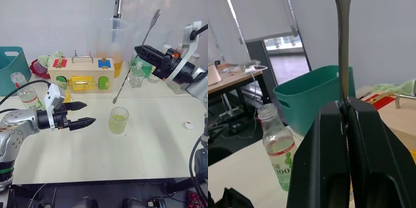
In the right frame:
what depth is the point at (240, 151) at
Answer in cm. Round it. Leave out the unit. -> 76
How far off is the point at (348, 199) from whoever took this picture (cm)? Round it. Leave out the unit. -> 6
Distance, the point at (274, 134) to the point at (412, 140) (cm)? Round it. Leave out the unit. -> 27
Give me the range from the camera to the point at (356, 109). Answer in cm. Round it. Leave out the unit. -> 8
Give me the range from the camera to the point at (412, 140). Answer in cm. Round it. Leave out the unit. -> 36
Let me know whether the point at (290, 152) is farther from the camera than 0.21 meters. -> Yes
